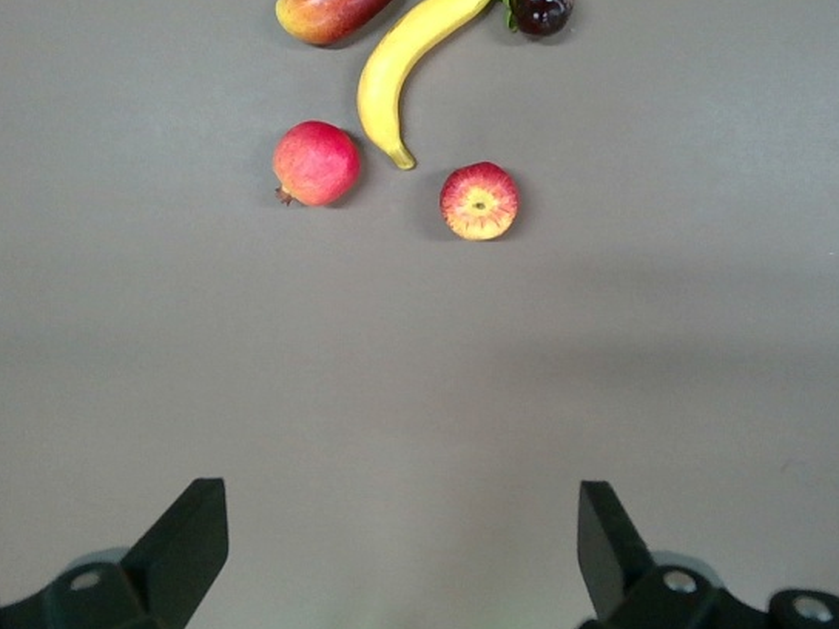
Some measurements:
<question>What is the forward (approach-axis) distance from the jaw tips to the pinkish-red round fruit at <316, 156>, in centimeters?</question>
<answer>38.8 centimeters more.</answer>
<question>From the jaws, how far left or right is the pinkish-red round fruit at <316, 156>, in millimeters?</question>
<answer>For the pinkish-red round fruit at <316, 156>: 101 millimeters left.</answer>
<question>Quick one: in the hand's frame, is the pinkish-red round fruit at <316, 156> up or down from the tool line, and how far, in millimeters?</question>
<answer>The gripper's vertical error to the pinkish-red round fruit at <316, 156>, expressed in its own frame, is 145 millimeters up.</answer>
